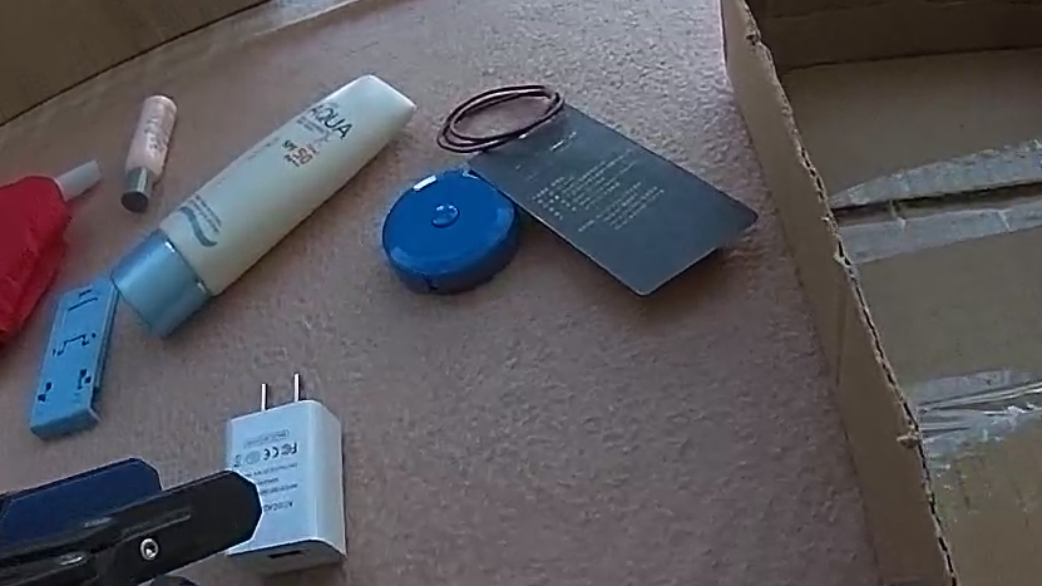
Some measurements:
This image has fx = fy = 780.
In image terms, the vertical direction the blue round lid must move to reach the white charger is down.
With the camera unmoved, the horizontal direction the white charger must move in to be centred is right.
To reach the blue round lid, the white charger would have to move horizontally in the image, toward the right.
